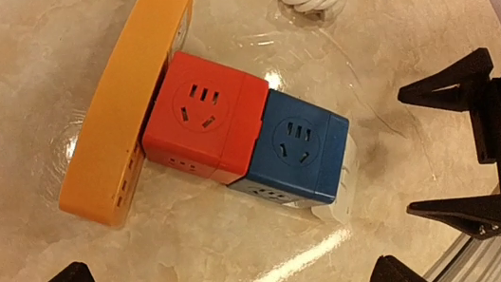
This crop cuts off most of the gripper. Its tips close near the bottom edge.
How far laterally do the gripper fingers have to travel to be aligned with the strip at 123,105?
Best guess: 57 mm left.
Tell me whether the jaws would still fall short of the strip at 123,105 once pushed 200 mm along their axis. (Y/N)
N
